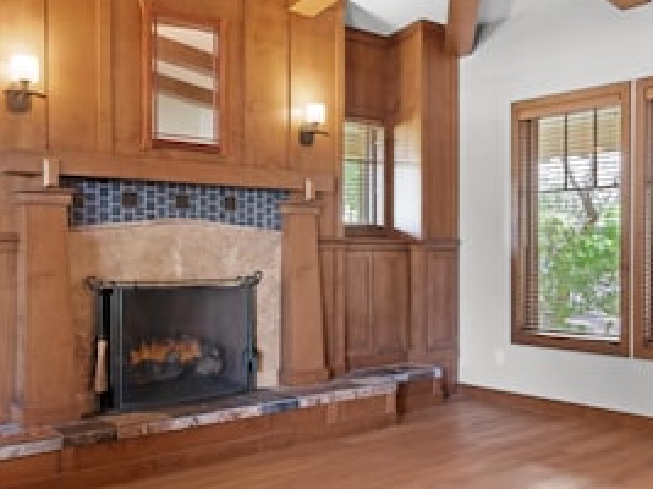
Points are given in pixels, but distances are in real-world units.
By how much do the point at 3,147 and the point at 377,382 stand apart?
9.56ft

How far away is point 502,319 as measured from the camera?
6135mm

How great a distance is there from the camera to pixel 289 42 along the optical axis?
559 centimetres

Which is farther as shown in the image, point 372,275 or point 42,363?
point 372,275

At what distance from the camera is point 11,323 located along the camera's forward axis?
447cm

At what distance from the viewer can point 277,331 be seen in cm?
545

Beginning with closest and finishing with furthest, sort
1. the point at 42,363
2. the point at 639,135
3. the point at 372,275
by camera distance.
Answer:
the point at 42,363 < the point at 639,135 < the point at 372,275

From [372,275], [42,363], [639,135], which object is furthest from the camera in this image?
[372,275]

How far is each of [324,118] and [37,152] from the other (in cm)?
208

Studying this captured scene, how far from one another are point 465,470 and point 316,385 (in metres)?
1.49

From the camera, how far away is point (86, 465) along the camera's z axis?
13.7 ft

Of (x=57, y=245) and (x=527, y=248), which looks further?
(x=527, y=248)

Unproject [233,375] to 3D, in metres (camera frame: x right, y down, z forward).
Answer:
(-0.64, 0.94, 5.30)

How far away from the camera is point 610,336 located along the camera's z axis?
5.42 m

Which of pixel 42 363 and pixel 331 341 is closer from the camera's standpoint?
pixel 42 363

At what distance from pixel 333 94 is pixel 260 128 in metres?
0.73

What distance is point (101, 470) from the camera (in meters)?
4.19

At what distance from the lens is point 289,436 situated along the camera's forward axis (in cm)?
493

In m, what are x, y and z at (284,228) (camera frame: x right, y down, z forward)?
(-0.28, -0.11, 5.50)

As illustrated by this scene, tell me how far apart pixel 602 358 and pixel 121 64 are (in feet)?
13.0

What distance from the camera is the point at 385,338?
6.23 metres

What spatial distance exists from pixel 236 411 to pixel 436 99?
3274 mm

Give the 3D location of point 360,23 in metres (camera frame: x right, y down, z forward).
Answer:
(0.32, -1.88, 6.36)
